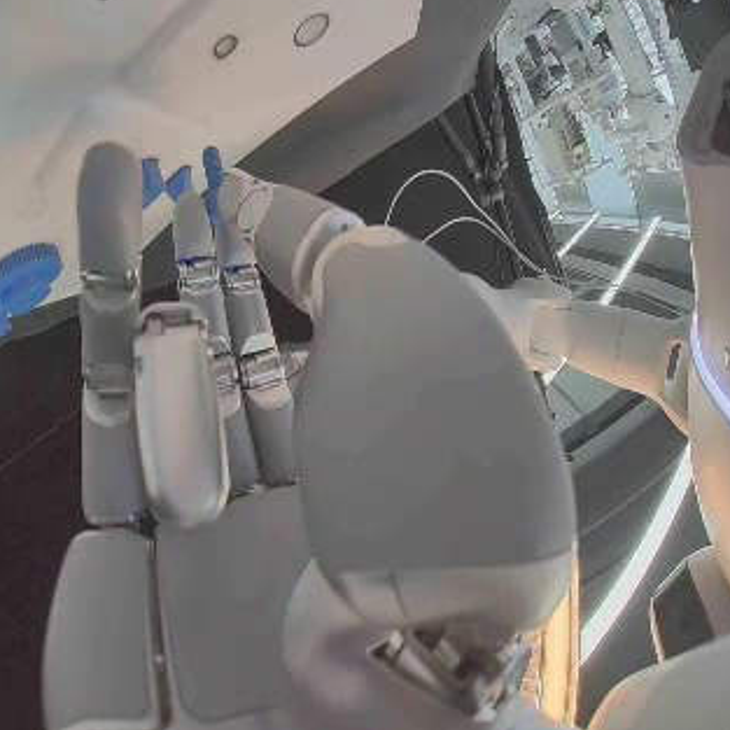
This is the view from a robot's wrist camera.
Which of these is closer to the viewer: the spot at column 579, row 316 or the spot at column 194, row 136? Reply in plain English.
I'd say the spot at column 194, row 136.
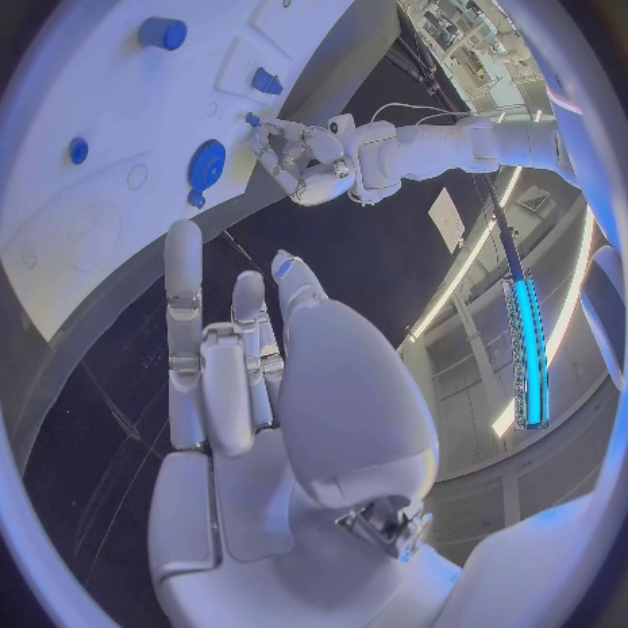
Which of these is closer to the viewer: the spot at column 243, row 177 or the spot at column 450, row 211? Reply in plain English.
I'd say the spot at column 243, row 177.
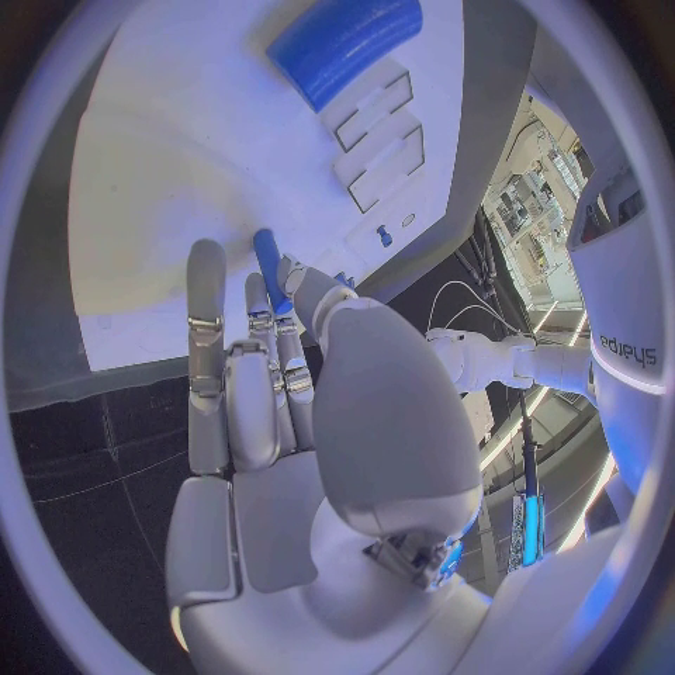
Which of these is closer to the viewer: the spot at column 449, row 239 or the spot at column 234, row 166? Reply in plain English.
I'd say the spot at column 234, row 166.
